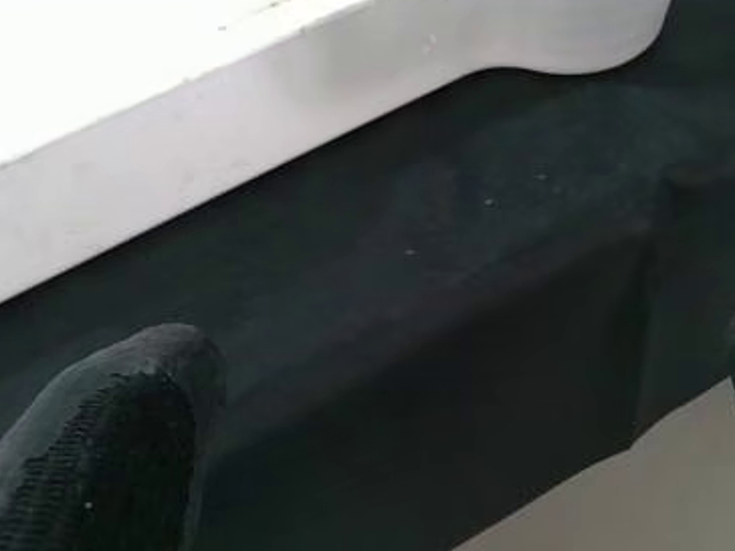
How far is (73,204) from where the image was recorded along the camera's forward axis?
21.9cm

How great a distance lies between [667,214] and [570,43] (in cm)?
5.9

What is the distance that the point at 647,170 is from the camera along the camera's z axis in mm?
241

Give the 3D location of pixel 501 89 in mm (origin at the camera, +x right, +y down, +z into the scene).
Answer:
(41, -57, 258)

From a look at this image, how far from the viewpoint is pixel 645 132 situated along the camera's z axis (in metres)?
0.25

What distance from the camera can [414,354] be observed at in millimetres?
226

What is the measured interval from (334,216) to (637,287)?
9.5 cm

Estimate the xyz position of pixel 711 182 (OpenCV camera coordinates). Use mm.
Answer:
(101, -27, 240)

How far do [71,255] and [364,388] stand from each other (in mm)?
86

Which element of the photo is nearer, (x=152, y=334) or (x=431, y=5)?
(x=152, y=334)

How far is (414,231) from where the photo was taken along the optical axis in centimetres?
23.4

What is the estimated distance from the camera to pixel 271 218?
240mm

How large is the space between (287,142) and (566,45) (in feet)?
0.29

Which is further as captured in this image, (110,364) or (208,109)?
(208,109)

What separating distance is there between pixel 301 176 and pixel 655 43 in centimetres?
12.2

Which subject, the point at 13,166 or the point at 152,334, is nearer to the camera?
the point at 152,334

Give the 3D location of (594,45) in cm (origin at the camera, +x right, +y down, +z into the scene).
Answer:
(6.8, -6.9, 24.8)

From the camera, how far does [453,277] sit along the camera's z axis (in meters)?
0.23

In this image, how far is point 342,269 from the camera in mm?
230

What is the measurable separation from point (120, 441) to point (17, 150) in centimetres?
14.3

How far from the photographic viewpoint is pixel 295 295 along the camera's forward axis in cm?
22.7
